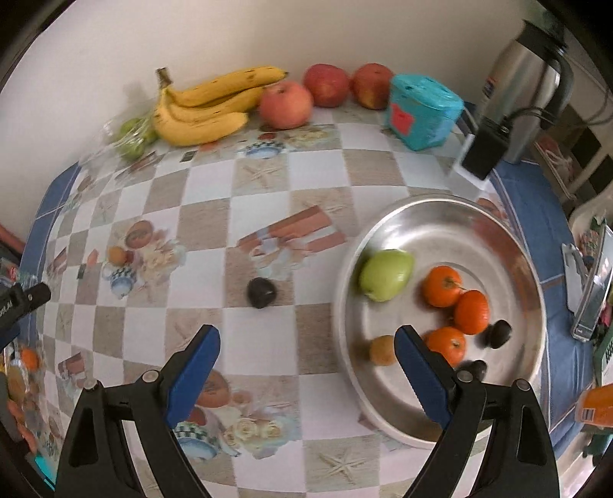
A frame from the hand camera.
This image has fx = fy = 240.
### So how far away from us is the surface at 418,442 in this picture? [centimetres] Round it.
about 13 cm

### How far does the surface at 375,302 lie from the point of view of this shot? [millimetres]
about 200 mm

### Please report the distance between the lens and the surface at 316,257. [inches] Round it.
about 9 in

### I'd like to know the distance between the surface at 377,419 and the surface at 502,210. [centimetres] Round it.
about 30 cm

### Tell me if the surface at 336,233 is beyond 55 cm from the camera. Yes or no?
no

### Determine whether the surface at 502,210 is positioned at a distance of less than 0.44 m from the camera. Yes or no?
yes

